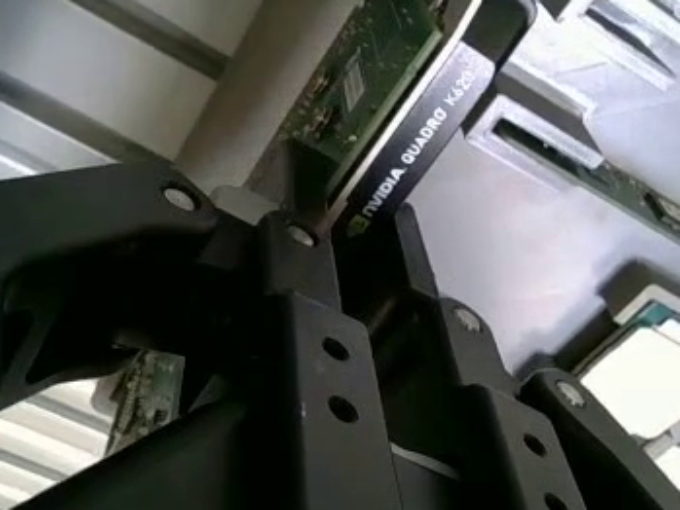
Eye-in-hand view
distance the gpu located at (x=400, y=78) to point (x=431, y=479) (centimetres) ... 7.1
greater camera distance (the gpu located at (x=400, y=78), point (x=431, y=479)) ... gpu located at (x=400, y=78)
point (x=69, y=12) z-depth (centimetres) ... 20.7
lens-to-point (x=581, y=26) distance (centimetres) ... 18.3
